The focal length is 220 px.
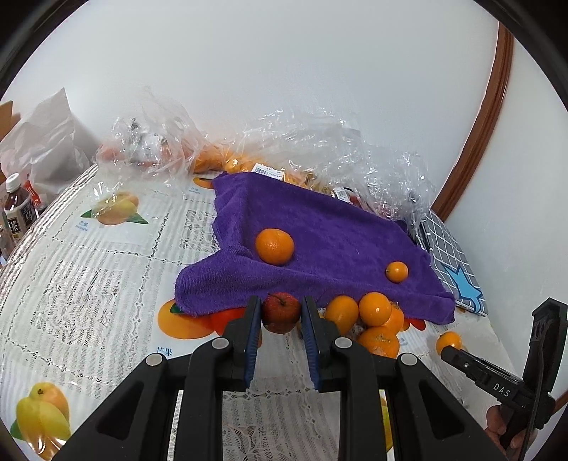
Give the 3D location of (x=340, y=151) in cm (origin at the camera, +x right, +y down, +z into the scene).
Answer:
(13.0, -20.4, 43.7)

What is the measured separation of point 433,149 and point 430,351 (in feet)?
1.981

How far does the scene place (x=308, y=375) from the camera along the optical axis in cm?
14.9

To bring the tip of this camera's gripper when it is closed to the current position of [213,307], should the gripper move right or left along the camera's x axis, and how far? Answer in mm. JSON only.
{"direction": "left", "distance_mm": 53}

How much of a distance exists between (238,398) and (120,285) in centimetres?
12.8

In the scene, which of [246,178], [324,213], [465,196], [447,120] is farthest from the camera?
[465,196]

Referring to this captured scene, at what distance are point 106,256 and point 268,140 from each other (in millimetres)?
353

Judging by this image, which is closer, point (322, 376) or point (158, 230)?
point (322, 376)

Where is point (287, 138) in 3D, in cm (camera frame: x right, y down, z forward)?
(1.3, -21.9, 41.0)

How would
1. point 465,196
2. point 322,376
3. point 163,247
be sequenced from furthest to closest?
point 465,196, point 163,247, point 322,376

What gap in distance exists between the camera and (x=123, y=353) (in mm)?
107

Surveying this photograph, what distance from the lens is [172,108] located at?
0.258 metres

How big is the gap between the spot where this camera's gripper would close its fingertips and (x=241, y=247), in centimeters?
6.6

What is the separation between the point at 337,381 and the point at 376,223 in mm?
390

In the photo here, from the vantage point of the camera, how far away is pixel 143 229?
20.1 cm

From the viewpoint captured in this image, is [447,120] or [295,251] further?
[447,120]

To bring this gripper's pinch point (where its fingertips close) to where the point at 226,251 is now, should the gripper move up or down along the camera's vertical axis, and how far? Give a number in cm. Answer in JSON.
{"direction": "up", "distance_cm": 3.0}

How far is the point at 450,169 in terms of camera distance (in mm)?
568

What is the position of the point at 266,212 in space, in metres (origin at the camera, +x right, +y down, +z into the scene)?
(-0.021, -0.045, 0.306)

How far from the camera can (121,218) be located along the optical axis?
198 millimetres

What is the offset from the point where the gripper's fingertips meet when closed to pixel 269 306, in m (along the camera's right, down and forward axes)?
(-0.006, -0.002, -0.019)

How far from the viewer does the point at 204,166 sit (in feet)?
1.127

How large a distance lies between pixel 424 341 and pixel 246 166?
40.4 centimetres

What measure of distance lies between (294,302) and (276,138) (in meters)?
0.378

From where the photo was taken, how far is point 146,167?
258 millimetres

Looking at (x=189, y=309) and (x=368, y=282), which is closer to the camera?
(x=189, y=309)

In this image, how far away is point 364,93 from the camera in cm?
39.4
